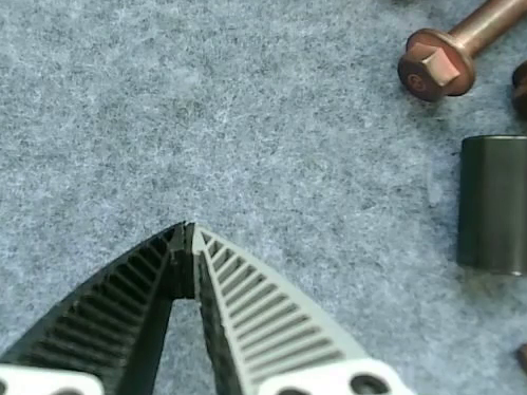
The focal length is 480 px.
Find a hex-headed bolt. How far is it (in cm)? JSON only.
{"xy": [438, 63], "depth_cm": 12.0}
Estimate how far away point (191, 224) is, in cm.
12.6
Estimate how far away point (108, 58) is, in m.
0.136
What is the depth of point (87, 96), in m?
0.136
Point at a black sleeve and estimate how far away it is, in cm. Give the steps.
Pixel: (497, 202)
Edge pixels: (496, 272), (499, 135)
Size in pixels = √((499 − 496)² + (272 − 135)²) = 137 px
Actual size ≈ 3.3 cm
Depth = focal length × actual size ÷ size in pixels = 480 × 3.3 ÷ 137 = 11.6 cm
